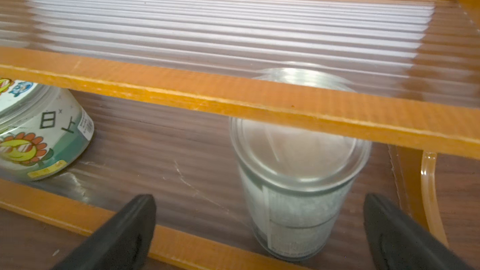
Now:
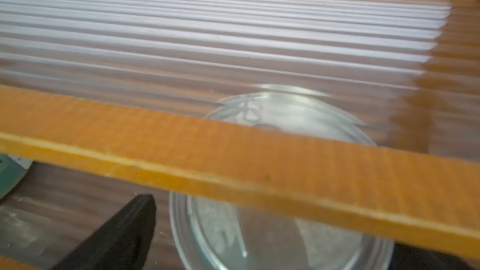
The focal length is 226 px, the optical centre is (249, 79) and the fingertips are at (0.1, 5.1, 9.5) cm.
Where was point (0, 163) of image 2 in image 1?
[72, 134]
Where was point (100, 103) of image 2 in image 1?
[183, 70]
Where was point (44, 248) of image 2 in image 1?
[106, 198]
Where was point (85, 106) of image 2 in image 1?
[174, 72]
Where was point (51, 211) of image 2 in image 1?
[110, 173]
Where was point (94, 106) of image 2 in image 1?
[180, 72]
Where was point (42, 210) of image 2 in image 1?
[103, 172]
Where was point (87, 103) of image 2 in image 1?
[175, 70]
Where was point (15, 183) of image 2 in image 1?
[81, 151]
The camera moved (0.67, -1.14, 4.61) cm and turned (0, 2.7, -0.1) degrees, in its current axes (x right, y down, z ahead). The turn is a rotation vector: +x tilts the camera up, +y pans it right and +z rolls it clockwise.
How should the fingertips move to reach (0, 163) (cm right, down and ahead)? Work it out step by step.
Match in image 1: (72, 134)
Lens distortion: small
Corrected for the turn = (72, 134) rotated by (0, -2.7, 0.1) degrees = (54, 136)
Parallax in x = 54 − 0 = 54 px
Pixels from centre = 54 − 249 = -195 px
Depth = (focal length × move right − pixels from centre × move ahead) / parallax = (226 × 0.67 − (-195) × 4.61) / 54 = (151.42 − (-898.95)) / 54 = 1050.37 / 54 = 19.5 cm
Right of the camera ≈ -21.6 cm
Down from the camera ≈ 6.8 cm
Offset = (right, down, depth) − fingertips = (-21.6, 6.8, 19.5) − (0.1, 5.1, 9.5) = (-21.7, 1.7, 10.0) cm
Between the fingers? no
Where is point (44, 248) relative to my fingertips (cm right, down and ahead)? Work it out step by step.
Match in image 1: (106, 198)
Lens distortion: small
Corrected for the turn = (106, 198) rotated by (0, -2.7, 0.1) degrees = (90, 202)
Parallax in x = 90 − 44 = 46 px
Pixels from centre = 90 − 249 = -159 px
Depth = (focal length × move right − pixels from centre × move ahead) / parallax = (226 × 0.67 − (-159) × 4.61) / 46 = (151.42 − (-732.99)) / 46 = 884.41 / 46 = 19.2 cm
Right of the camera ≈ -17.6 cm
Down from the camera ≈ 13.4 cm
Offset = (right, down, depth) − fingertips = (-17.6, 13.4, 19.2) − (0.1, 5.1, 9.5) = (-17.7, 8.3, 9.7) cm
Between the fingers? no
